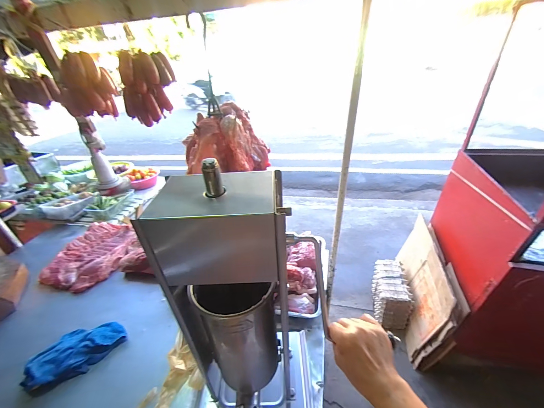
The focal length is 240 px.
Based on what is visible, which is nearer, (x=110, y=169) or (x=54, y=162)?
(x=110, y=169)

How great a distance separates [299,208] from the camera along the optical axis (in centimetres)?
259.7

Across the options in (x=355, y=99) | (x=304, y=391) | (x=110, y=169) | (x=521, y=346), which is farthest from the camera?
(x=521, y=346)

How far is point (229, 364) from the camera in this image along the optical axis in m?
0.520

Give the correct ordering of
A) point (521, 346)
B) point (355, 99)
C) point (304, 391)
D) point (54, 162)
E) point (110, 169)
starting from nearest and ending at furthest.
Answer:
point (355, 99)
point (304, 391)
point (110, 169)
point (521, 346)
point (54, 162)

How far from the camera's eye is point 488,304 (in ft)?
3.854

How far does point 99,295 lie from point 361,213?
2.119m

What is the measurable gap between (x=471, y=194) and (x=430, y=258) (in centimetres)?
37.7

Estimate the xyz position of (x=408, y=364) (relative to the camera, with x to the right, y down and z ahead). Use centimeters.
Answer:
(74.7, 87.4, 131.0)

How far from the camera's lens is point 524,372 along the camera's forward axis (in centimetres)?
112.7

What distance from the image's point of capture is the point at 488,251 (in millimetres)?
951

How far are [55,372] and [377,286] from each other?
4.803 feet

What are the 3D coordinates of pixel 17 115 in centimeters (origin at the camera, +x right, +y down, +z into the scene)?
(-84.5, -29.4, 79.8)

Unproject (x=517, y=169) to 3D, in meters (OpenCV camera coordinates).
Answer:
(1.286, -0.179, 1.257)

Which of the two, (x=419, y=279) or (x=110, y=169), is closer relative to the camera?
(x=110, y=169)

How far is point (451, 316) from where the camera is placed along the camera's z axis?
1.056 metres

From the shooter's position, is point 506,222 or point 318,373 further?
point 506,222

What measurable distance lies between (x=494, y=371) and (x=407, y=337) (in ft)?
1.252

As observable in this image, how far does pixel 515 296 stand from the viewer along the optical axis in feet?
3.576

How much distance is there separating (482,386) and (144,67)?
6.333 feet

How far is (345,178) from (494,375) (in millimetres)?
1399

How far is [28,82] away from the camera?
0.656 m

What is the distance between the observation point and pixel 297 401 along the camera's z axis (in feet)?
2.015
